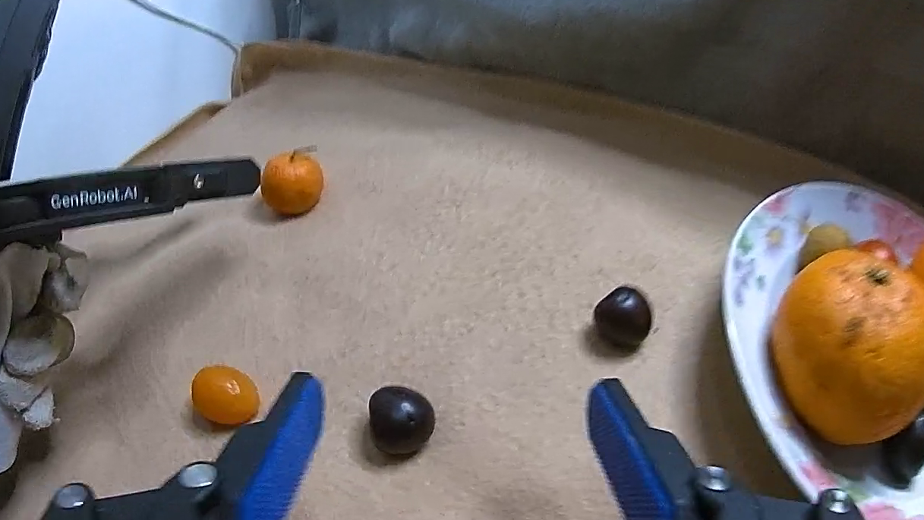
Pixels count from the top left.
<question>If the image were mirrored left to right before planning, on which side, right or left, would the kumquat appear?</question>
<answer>Right</answer>
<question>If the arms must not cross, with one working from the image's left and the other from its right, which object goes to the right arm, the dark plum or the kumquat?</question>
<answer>The dark plum</answer>
